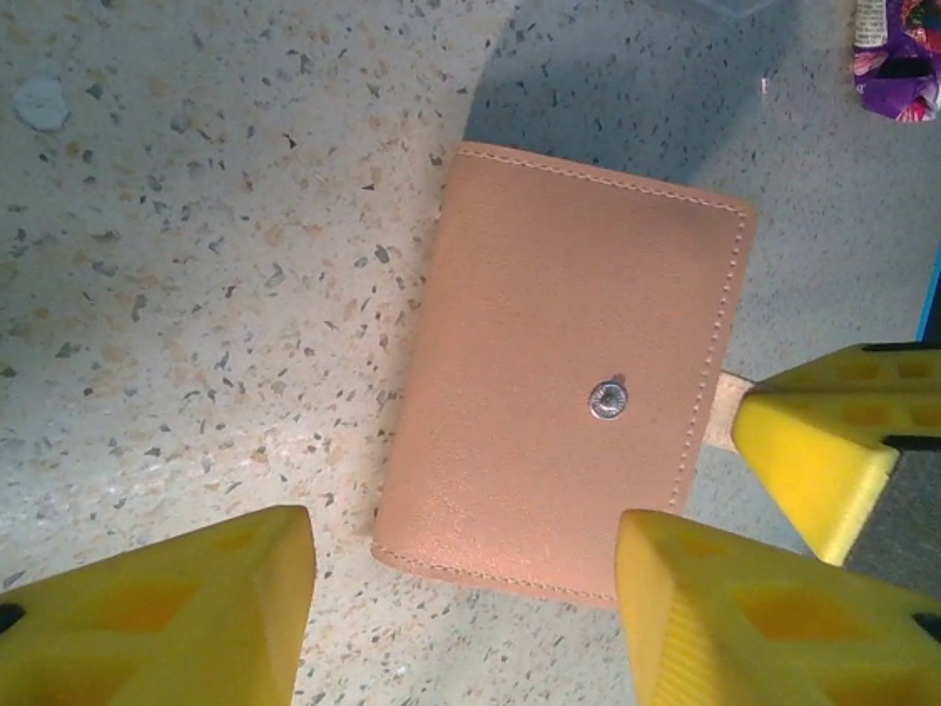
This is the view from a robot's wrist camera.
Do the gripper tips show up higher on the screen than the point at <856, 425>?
no
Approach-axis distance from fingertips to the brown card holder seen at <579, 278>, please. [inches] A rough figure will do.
3 inches
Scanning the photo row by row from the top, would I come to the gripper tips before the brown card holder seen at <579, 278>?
no
